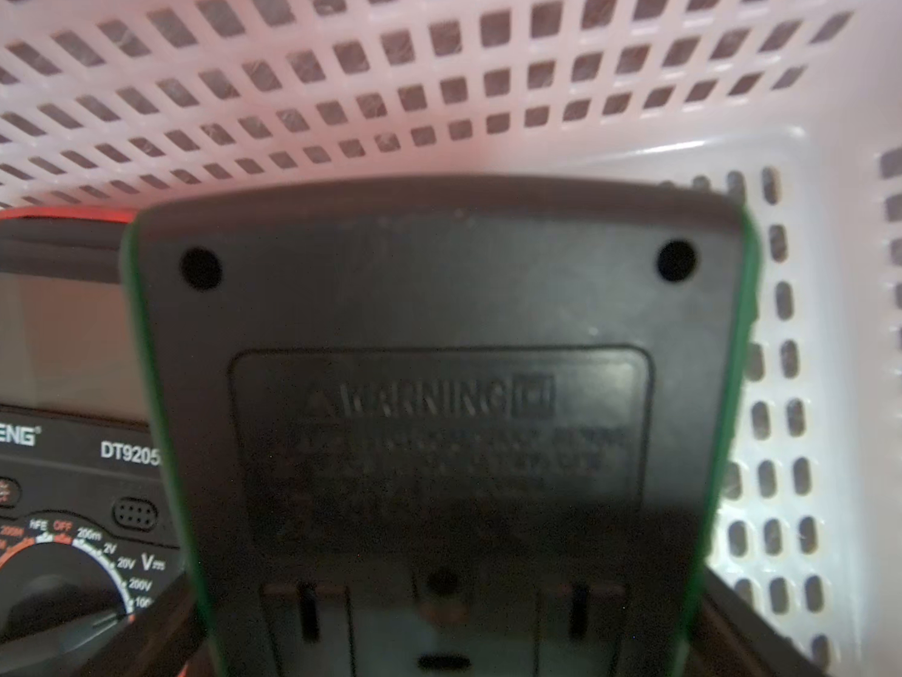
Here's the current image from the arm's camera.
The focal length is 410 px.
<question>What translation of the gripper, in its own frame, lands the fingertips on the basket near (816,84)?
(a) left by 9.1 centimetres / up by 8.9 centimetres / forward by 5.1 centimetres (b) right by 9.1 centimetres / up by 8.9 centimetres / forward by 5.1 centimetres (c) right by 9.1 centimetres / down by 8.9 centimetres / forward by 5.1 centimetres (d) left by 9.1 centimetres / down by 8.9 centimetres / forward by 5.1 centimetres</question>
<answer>b</answer>
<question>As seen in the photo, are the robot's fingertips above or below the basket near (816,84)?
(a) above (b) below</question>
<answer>b</answer>
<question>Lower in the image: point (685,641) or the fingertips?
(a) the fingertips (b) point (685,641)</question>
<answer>b</answer>
